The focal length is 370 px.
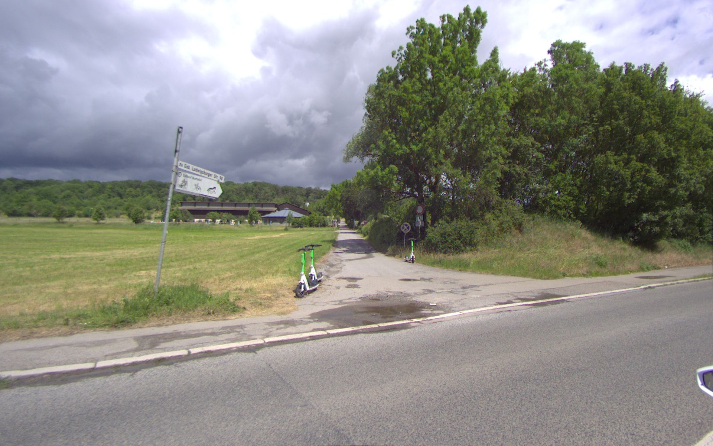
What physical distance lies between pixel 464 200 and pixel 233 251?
44.4 ft

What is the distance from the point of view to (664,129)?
65.5ft

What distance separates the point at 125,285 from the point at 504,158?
17704 millimetres

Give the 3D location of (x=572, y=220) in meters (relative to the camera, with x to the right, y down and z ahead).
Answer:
(11.40, -0.25, 19.59)

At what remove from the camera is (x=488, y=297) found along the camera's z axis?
8609 mm

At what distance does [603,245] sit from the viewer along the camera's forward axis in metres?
17.2

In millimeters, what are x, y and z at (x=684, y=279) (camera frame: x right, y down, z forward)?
(10995, 1743, 12335)

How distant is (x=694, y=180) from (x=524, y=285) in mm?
18874

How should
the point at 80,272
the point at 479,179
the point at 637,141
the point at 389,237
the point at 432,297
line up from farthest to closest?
1. the point at 389,237
2. the point at 637,141
3. the point at 479,179
4. the point at 80,272
5. the point at 432,297

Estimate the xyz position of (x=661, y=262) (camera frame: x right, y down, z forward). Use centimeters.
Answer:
(1425, 168, 1724)

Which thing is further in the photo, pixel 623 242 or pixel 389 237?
pixel 389 237

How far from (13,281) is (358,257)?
1338 cm

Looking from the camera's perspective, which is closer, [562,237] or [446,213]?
[562,237]

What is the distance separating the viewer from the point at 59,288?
29.2 ft

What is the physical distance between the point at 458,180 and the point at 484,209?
281cm

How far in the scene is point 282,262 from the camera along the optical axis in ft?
51.6

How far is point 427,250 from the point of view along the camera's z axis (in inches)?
730

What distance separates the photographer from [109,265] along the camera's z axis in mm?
13390

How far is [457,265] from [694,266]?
11363 millimetres

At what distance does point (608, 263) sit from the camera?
585 inches

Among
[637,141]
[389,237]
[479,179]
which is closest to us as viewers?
[479,179]

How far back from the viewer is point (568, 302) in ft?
26.9

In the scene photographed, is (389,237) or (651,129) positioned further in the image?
(389,237)
